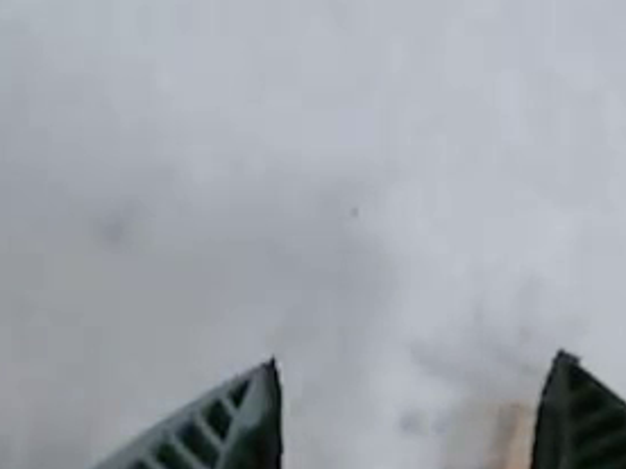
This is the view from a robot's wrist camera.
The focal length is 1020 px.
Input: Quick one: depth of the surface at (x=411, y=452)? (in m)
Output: 0.152 m
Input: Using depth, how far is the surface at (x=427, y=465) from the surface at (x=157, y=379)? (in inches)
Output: 1.6 in
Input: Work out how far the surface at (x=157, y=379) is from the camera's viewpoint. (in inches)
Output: 5.9 in
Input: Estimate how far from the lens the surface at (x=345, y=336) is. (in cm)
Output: 15.2 cm
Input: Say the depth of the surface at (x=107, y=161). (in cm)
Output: 15.1 cm
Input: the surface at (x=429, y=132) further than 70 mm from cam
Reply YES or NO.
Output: YES
